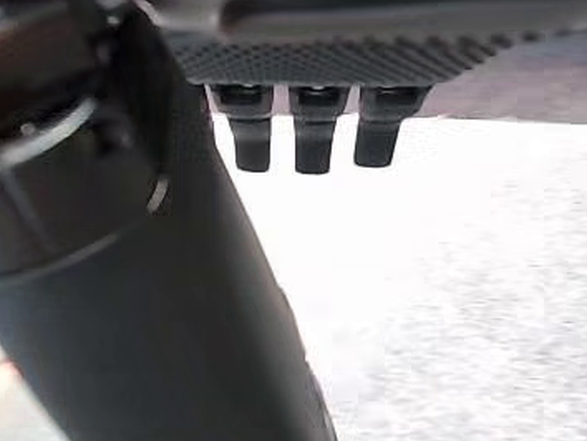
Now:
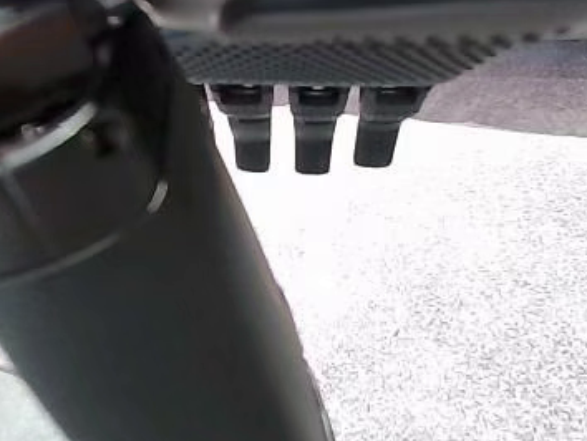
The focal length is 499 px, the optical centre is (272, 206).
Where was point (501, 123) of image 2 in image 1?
[538, 116]
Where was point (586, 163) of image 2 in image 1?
out of view
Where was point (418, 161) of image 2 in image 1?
[455, 158]
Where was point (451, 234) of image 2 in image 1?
[495, 229]
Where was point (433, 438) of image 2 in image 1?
[492, 436]
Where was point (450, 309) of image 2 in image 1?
[501, 304]
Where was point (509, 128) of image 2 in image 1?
[548, 120]
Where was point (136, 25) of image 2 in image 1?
on the gripper
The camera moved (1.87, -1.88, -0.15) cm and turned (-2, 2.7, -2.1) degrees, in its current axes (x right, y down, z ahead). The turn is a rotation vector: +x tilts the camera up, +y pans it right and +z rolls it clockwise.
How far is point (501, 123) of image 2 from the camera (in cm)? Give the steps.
In image 1: (538, 116)
Lens distortion: small
With the camera's turn undone = (538, 116) rotated by (2, -2.7, 2.1) degrees = (513, 110)
Shift in y = 110 - 123 = -13 px
Pixels from centre = 110 - 206 = -96 px
Depth = (focal length · move down - pixels from centre · move ahead) / shift = (499 · (-1.88) - (-96) · (-0.15)) / (-13) = (-938.12 - 14.4) / (-13) = -952.52 / (-13) = 73.3 cm
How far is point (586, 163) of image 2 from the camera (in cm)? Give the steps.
In image 1: out of view, so can't triangulate
Depth by eye ≈ 61.4 cm
